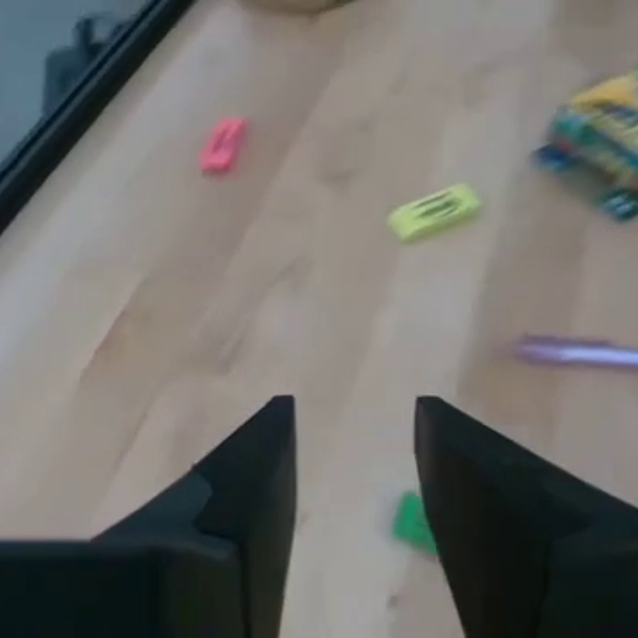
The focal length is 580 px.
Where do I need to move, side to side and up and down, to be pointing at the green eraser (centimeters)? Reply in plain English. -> The move is 3.4 centimetres right and 10.3 centimetres down.
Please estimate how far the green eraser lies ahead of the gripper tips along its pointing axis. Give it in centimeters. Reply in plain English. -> Approx. 10.0 centimetres.
